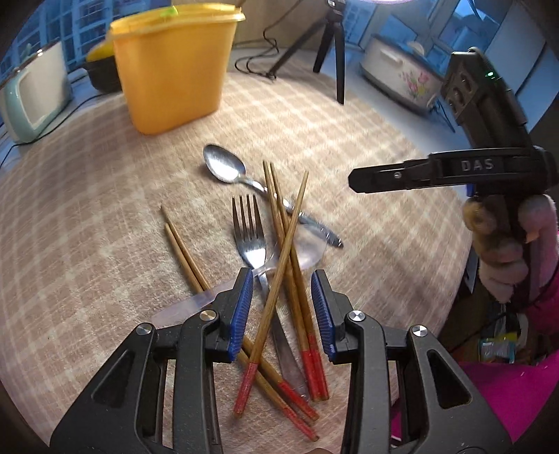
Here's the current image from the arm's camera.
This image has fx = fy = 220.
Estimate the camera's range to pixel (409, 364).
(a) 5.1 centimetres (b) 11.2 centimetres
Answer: a
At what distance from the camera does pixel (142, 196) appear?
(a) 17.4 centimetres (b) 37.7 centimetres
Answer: a
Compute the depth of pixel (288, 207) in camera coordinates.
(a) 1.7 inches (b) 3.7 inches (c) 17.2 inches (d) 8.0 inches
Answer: d
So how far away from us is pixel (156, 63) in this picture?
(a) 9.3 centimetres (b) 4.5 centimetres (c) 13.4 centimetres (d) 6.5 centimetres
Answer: c
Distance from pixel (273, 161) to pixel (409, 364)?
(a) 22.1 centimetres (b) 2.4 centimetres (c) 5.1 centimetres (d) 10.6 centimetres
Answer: a
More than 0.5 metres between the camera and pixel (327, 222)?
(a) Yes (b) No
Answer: b
